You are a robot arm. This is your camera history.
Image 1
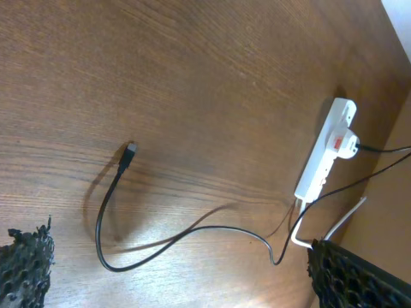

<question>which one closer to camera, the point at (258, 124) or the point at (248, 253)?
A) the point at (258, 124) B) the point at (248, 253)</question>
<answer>A) the point at (258, 124)</answer>
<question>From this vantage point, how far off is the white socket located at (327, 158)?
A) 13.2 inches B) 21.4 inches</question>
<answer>B) 21.4 inches</answer>
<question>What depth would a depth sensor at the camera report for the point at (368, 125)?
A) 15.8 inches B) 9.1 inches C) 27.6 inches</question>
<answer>C) 27.6 inches</answer>
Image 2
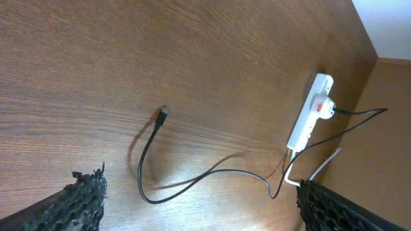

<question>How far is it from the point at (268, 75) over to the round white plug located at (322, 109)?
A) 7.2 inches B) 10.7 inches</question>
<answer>A) 7.2 inches</answer>
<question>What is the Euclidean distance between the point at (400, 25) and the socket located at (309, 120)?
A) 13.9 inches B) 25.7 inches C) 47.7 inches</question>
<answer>A) 13.9 inches</answer>
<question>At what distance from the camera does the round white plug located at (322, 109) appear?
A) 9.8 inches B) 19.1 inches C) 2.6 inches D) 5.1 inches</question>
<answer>B) 19.1 inches</answer>
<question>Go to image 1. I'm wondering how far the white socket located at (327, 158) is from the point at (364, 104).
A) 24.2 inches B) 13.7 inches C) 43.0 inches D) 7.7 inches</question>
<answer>D) 7.7 inches</answer>
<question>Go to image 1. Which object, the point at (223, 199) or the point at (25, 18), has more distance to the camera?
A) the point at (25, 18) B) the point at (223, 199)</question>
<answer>B) the point at (223, 199)</answer>
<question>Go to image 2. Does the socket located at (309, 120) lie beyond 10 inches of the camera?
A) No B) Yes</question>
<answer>B) Yes</answer>
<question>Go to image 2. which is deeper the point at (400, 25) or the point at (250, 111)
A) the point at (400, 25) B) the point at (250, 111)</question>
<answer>A) the point at (400, 25)</answer>
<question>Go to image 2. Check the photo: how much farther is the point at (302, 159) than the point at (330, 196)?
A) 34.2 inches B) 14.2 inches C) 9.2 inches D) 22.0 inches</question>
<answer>D) 22.0 inches</answer>
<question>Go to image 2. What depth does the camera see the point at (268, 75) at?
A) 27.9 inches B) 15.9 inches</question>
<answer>B) 15.9 inches</answer>
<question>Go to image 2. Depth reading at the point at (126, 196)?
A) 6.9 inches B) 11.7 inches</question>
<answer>B) 11.7 inches</answer>
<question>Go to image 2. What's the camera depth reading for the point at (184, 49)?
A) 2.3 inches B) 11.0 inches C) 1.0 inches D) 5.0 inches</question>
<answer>B) 11.0 inches</answer>
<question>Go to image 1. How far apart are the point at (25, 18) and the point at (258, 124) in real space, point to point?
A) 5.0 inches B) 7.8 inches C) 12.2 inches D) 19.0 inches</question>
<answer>C) 12.2 inches</answer>
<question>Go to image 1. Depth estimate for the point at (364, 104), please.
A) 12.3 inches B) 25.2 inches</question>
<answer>B) 25.2 inches</answer>
